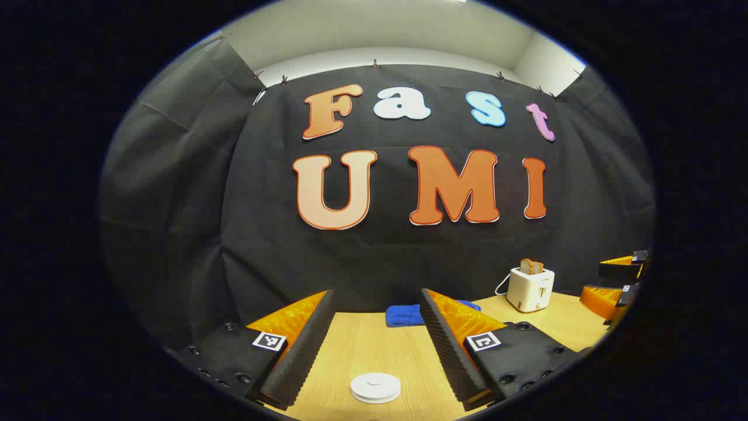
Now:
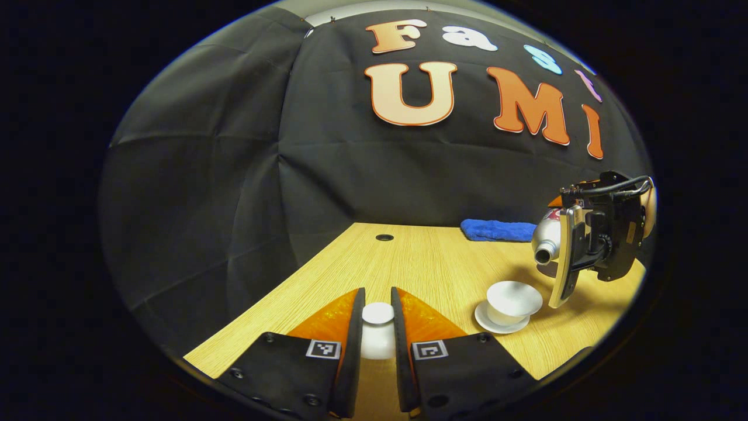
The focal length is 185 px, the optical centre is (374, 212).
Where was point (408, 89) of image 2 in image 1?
[329, 187]
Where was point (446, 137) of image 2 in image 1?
[363, 238]
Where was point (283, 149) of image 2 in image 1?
[225, 242]
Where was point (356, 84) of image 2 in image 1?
[287, 178]
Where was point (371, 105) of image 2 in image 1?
[296, 206]
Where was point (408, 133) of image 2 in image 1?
[331, 234]
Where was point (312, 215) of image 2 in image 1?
[254, 300]
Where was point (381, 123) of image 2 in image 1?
[306, 225]
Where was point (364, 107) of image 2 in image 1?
[292, 206]
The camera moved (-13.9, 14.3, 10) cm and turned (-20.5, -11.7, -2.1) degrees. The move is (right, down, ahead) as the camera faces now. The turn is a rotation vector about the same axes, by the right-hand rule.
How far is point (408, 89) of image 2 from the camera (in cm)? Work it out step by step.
In image 1: (329, 187)
Lens distortion: too large to triangulate
Depth by eye ≈ 48.9 cm
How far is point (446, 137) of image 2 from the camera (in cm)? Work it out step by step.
In image 1: (363, 238)
Lens distortion: too large to triangulate
Depth by eye ≈ 50.8 cm
